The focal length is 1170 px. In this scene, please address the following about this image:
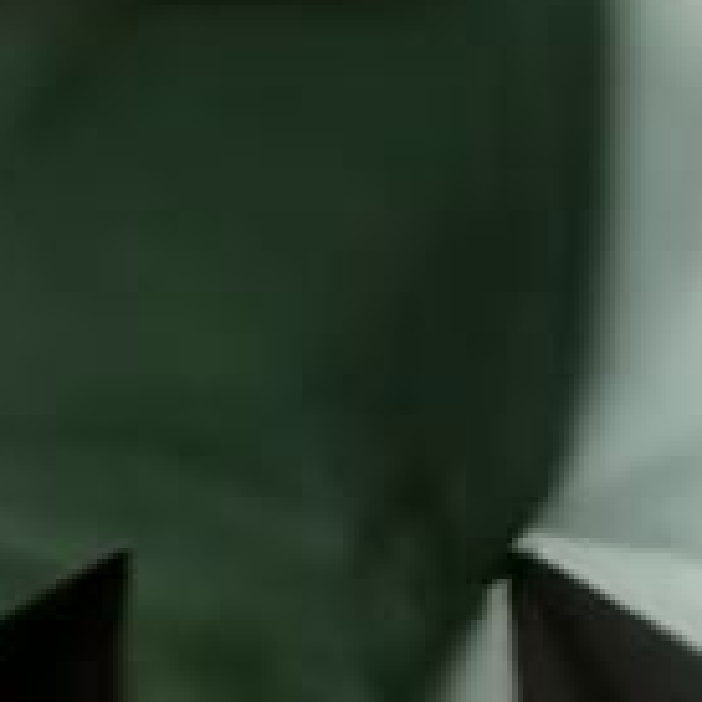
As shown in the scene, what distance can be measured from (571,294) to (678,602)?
49 millimetres

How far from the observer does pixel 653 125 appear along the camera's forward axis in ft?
0.472

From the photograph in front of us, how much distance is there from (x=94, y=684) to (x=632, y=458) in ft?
0.276

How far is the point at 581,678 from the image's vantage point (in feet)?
0.525

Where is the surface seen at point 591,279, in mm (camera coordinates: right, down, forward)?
(32, -10, 159)

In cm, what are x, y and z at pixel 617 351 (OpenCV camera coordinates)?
(3.6, 0.0, 16.1)

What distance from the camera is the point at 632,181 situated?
0.489ft

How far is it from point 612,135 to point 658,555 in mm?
62

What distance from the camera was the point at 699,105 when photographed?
139 mm

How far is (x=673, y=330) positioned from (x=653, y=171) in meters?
0.021

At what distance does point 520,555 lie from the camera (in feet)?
0.619

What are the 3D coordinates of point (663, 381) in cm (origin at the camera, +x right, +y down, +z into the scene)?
(4.2, 0.4, 15.8)

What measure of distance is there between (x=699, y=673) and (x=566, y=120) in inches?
2.79

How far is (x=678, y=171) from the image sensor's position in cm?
14.4

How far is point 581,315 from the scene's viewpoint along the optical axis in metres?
0.163

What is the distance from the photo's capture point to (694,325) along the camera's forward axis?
15.2 centimetres

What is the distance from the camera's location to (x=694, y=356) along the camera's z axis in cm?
15.4

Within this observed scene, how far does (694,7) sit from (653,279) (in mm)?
35
